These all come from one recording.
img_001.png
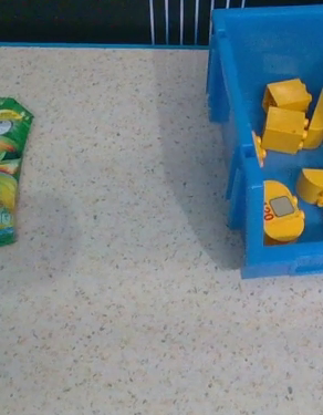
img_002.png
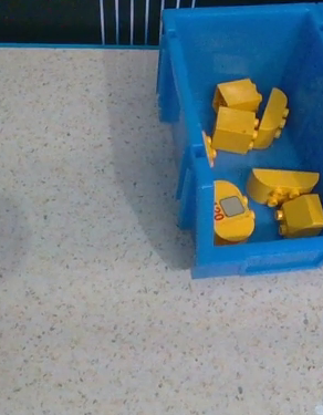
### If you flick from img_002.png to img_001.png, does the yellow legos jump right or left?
right

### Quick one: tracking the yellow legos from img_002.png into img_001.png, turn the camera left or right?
right

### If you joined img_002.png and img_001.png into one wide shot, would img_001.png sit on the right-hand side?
no

